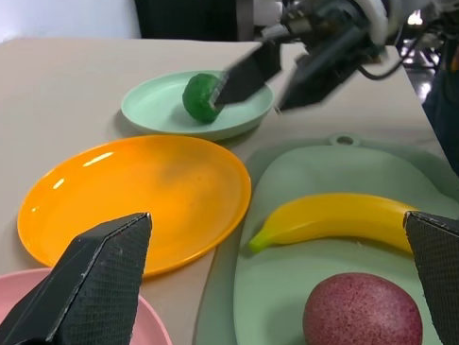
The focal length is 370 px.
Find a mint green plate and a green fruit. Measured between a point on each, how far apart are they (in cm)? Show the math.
Mint green plate: at (153, 108), depth ≈ 49.5 cm
Green fruit: at (199, 89), depth ≈ 42.8 cm
Offset across the image ≈ 7.1 cm
Depth offset = 49.5 - 42.8 = 6.7 cm
Straight-line distance = sqrt(offset across the image^2 + depth offset^2) = sqrt(7.1^2 + 6.7^2) = 9.8 cm
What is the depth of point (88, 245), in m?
0.074
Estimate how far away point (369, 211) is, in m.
0.281
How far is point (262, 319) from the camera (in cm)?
23.2
